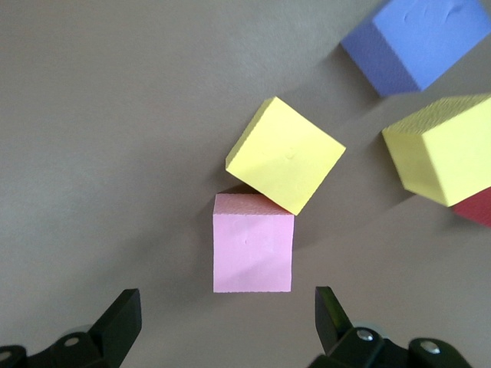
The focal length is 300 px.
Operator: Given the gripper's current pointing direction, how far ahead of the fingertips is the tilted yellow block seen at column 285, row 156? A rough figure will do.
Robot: Approx. 5 cm.
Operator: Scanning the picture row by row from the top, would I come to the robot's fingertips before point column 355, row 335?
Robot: Yes.
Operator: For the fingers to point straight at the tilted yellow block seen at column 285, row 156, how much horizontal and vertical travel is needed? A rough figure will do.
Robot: Right: 4 cm / up: 7 cm.
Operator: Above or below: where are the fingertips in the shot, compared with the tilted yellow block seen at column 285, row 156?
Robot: Below.
